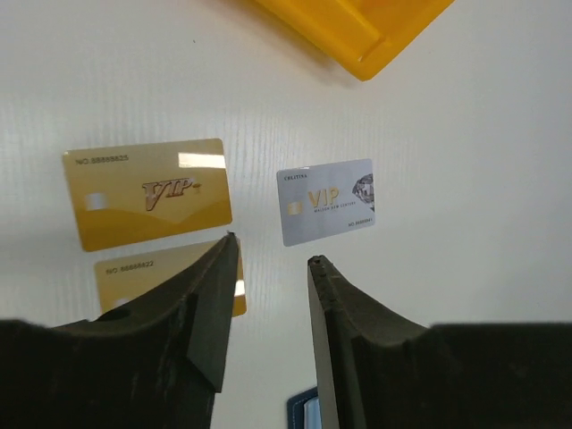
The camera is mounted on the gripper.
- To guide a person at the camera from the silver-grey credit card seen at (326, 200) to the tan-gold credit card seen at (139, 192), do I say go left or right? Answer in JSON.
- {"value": "left"}
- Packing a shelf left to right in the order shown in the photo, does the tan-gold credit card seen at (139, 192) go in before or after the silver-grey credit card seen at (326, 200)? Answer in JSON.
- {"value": "before"}
